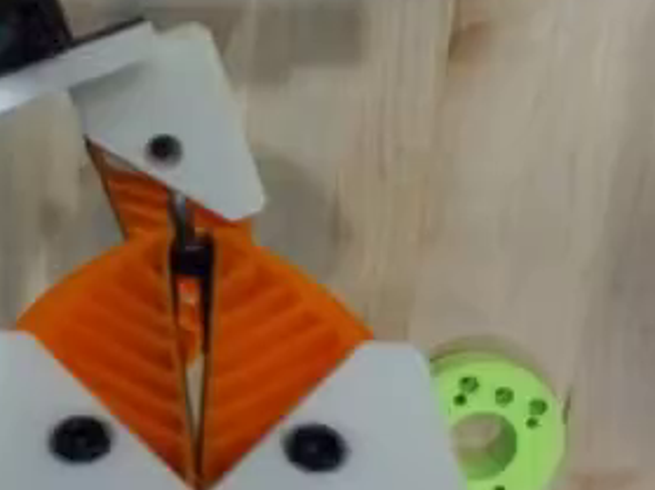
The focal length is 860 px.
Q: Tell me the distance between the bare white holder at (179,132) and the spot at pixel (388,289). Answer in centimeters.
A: 23.4
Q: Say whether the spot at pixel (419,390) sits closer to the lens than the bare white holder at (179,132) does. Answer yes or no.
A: yes
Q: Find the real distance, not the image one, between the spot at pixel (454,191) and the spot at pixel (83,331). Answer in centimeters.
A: 29.6
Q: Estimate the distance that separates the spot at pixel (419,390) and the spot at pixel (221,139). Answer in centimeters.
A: 10.0
